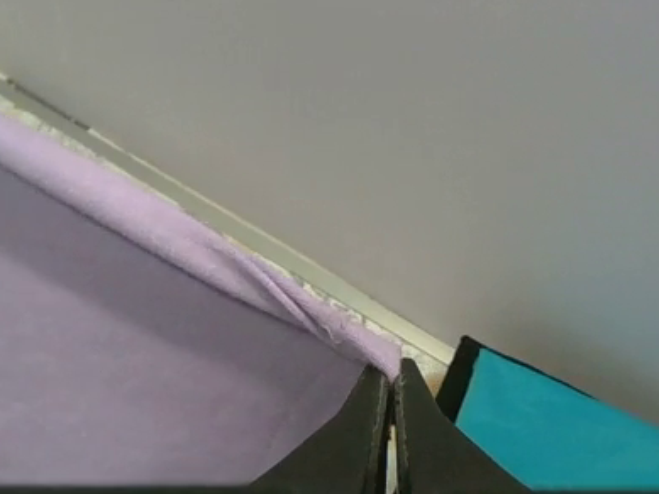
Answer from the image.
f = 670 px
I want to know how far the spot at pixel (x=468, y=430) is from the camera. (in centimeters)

53.5 centimeters

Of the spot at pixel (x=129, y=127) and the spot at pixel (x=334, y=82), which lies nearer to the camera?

the spot at pixel (x=334, y=82)

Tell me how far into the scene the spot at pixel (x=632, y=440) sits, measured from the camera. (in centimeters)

55.5 centimeters

